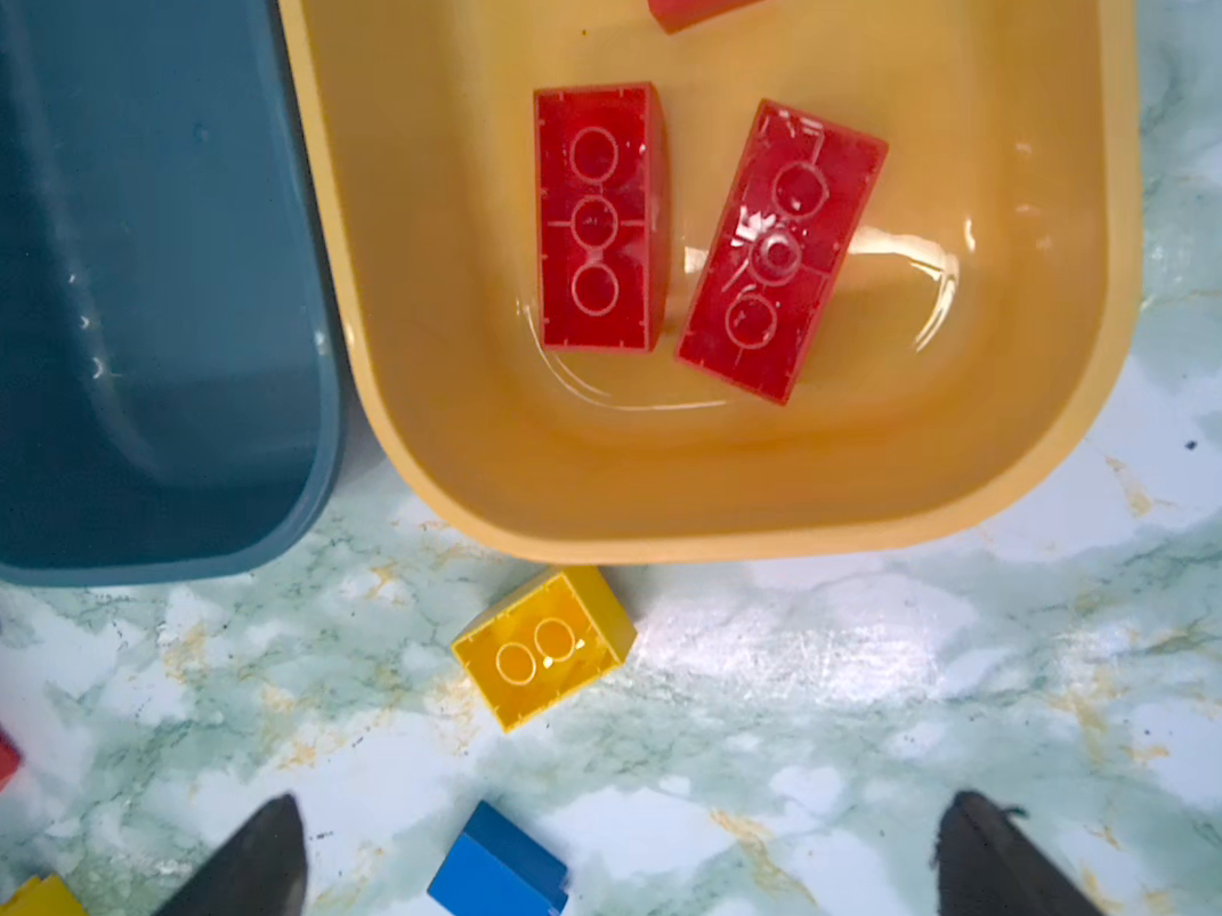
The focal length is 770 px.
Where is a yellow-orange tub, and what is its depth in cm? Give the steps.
Location: (754, 529)
Edges: (309, 153), (1137, 130)
Size in the image = √((1137 - 309)² + (153 - 130)²) = 828 px
True size ≈ 16.4 cm
Depth = focal length × true size / size in the image = 770 × 16.4 / 828 = 15.3 cm
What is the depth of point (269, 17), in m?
0.17
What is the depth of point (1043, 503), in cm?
20.8
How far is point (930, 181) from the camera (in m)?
0.20
